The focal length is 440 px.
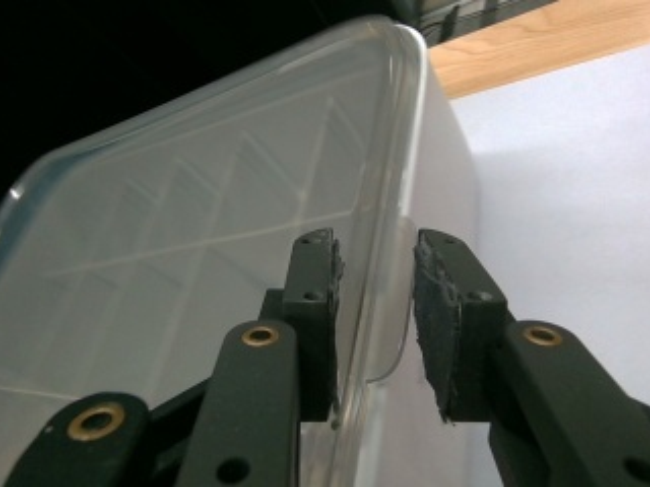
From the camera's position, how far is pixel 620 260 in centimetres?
15.8

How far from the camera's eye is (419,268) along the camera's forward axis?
9.5 cm

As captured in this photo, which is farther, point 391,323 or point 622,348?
point 622,348

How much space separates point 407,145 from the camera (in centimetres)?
13.5

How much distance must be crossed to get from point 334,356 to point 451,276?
0.03 meters

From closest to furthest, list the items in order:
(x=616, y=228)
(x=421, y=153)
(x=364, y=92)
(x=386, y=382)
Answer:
1. (x=386, y=382)
2. (x=421, y=153)
3. (x=616, y=228)
4. (x=364, y=92)

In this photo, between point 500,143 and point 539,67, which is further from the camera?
point 539,67

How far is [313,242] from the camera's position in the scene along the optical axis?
98mm

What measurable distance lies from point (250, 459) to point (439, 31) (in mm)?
1661

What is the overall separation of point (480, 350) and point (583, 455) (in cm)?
2.6

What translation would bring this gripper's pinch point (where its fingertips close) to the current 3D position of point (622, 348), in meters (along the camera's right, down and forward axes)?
(0.087, 0.029, 0.032)

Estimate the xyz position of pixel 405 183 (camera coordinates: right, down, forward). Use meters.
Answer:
(0.023, -0.017, 0.125)

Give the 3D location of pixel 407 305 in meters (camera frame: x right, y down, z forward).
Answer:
(0.018, 0.014, 0.096)

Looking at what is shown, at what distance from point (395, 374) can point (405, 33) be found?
5.41 inches

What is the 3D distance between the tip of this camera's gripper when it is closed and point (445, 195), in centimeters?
6.1

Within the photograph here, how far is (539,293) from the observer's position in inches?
6.66

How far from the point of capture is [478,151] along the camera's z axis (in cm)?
22.3

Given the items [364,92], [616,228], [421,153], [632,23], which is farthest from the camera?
[632,23]

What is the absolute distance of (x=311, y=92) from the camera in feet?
0.74

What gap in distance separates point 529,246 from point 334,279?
4.87 inches

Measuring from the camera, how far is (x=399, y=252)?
0.329 ft

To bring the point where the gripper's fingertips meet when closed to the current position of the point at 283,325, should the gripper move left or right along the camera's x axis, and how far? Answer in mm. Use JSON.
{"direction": "left", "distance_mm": 20}

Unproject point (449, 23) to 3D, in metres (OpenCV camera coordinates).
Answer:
(0.422, -0.745, 1.470)

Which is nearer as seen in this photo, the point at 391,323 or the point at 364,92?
the point at 391,323

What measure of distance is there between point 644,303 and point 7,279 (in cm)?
37.5

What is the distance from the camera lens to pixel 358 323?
0.09 meters

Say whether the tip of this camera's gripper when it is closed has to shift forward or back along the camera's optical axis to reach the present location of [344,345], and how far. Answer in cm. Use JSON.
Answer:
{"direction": "back", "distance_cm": 1.8}
